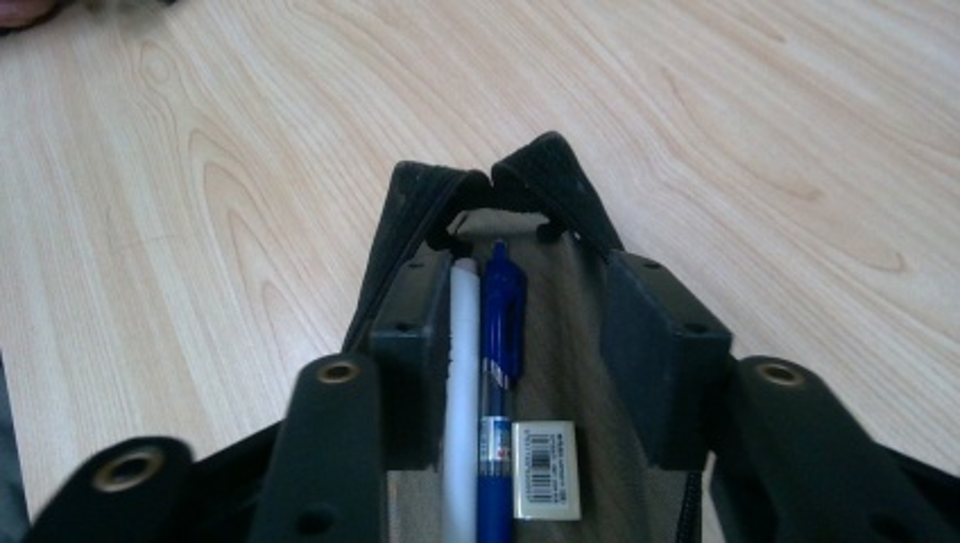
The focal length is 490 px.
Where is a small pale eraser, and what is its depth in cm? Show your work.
Pixel: (544, 440)
Endpoints: (515, 471), (577, 469)
Span in pixels = sqrt((577 - 515)^2 + (471 - 469)^2) = 62 px
Real span ≈ 2.1 cm
Distance = focal length * real span / span in pixels = 490 * 2.1 / 62 = 16.6 cm
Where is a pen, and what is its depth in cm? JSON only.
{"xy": [506, 279], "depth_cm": 20.6}
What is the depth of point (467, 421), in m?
0.181
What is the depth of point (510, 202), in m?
0.193
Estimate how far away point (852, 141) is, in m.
0.221
